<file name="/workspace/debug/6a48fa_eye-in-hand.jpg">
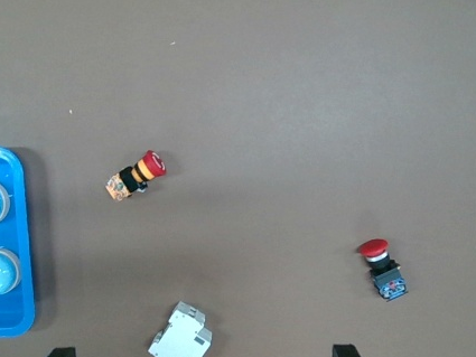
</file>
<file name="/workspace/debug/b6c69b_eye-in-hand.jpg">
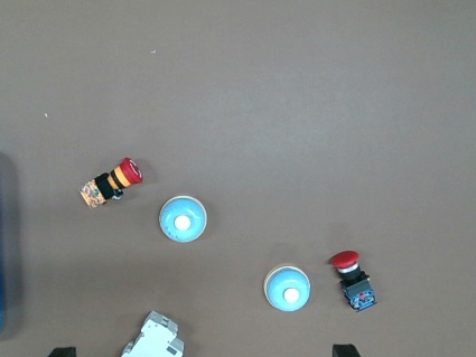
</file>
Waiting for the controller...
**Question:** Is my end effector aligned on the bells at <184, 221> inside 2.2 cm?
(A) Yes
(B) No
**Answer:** B

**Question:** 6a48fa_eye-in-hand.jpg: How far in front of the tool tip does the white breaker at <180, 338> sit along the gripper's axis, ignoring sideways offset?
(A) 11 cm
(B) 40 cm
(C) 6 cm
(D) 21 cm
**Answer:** B

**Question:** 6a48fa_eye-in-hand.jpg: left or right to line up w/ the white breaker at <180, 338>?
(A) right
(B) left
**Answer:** B

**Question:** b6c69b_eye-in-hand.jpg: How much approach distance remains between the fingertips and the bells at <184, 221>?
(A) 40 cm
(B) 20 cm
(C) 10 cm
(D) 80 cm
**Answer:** A

